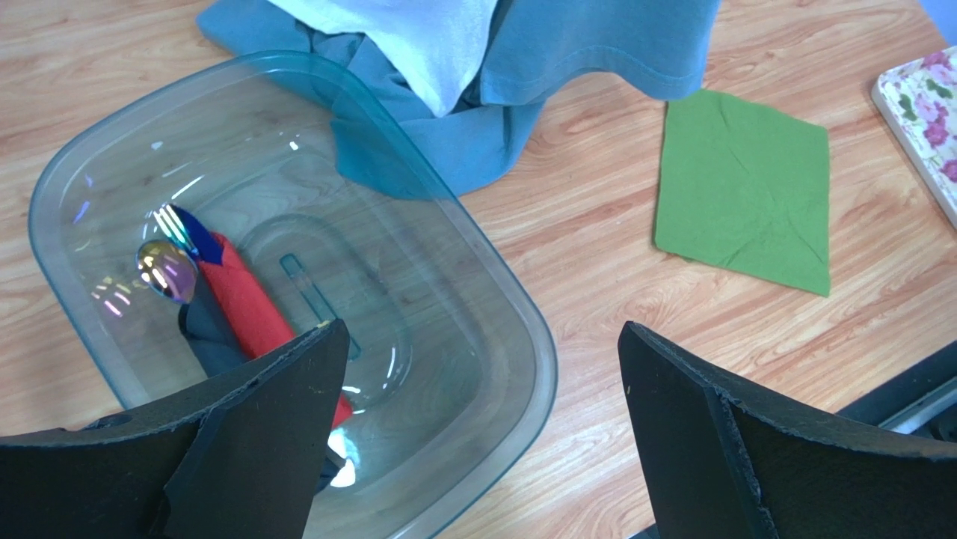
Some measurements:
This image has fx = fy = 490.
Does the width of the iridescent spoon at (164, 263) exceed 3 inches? no
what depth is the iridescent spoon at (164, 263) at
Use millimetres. 370 millimetres
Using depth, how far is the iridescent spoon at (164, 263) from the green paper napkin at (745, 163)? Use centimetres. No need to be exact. 55 centimetres
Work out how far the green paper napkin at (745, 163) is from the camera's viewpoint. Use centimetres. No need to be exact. 51 centimetres
